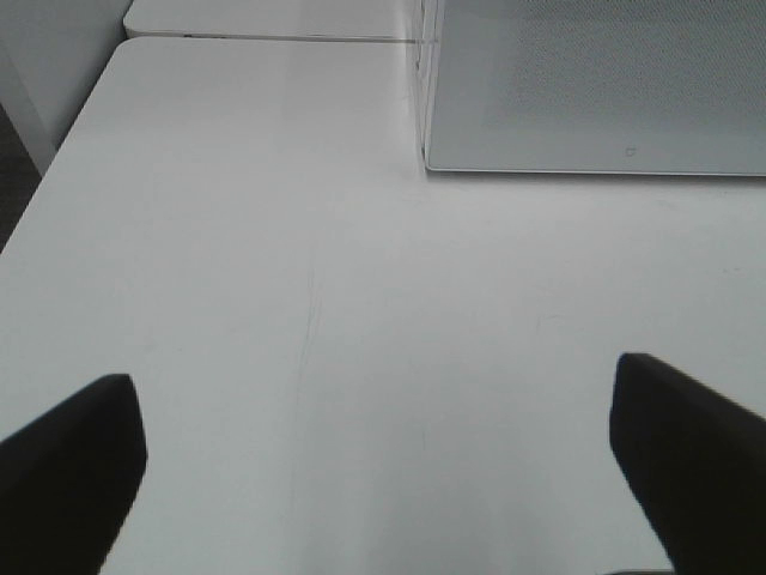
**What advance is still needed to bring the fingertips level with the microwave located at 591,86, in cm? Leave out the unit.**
38.5

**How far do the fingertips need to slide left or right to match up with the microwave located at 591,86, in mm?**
173 right

